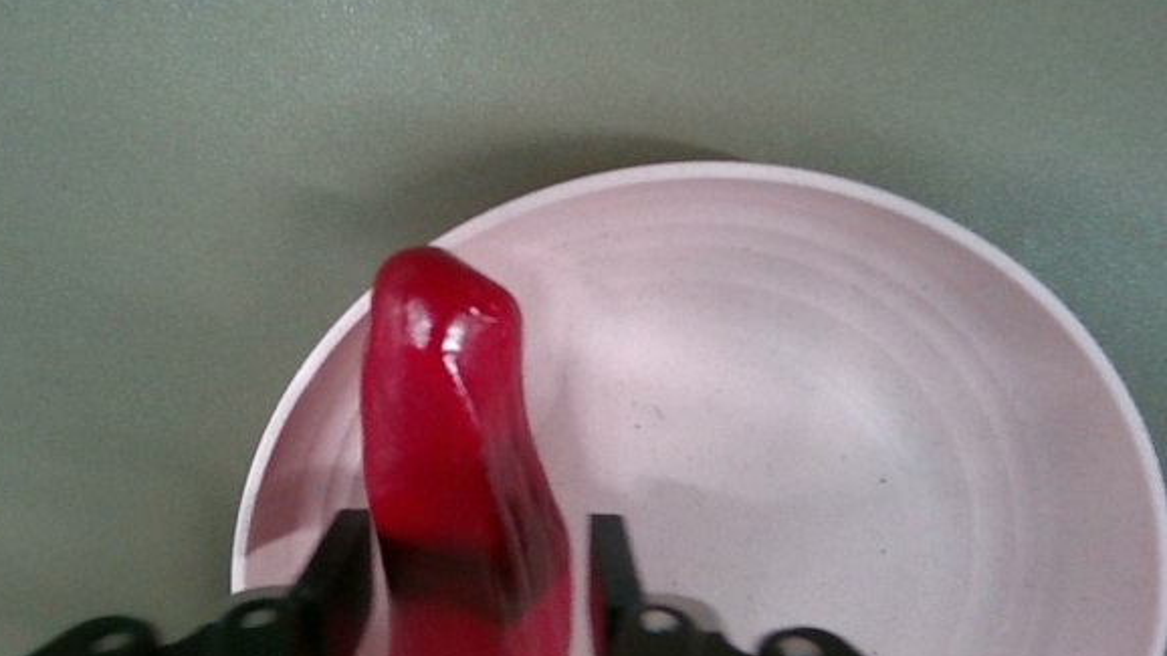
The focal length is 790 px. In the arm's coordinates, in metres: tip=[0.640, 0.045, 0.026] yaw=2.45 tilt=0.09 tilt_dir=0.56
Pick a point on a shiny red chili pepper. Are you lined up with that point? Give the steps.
Shiny red chili pepper: at (469, 523)
Where the gripper would land: (478, 584)
Offset right in the image ≈ 0.001 m
Offset up in the image ≈ 0.027 m
Image right, in the arm's axes = (cos(yaw), sin(yaw)) = (cos(2.45), sin(2.45)) = (-0.770, 0.638)
Image up, in the arm's axes = (-sin(yaw), cos(yaw)) = (-0.638, -0.770)
Move = offset right · image right + offset up · image up = 0.001 · (-0.770, 0.638) + 0.027 · (-0.638, -0.770) = (-0.018, -0.020) m
New position = tip + move = (0.640, 0.045) + (-0.018, -0.020) = (0.622, 0.025) m
Distance to move = √((-0.018)² + (-0.020)²) = 0.027 m
Lined up (within 0.02 m)? 0.027 ≥ 0.02, so no
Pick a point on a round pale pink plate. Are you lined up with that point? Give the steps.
Round pale pink plate: at (851, 426)
Where the gripper would land: (478, 584)
Offset right in the image ≈ 0.085 m
Offset up in the image ≈ 0.026 m
Image right, in the arm's axes = (cos(yaw), sin(yaw)) = (cos(2.45), sin(2.45)) = (-0.770, 0.638)
Image up, in the arm's axes = (-sin(yaw), cos(yaw)) = (-0.638, -0.770)
Move = offset right · image right + offset up · image up = 0.085 · (-0.770, 0.638) + 0.026 · (-0.638, -0.770) = (-0.082, 0.034) m
New position = tip + move = (0.640, 0.045) + (-0.082, 0.034) = (0.558, 0.079) m
Distance to move = √((-0.082)² + 0.034²) = 0.089 m
Lined up (within 0.02 m)? 0.089 ≥ 0.02, so no
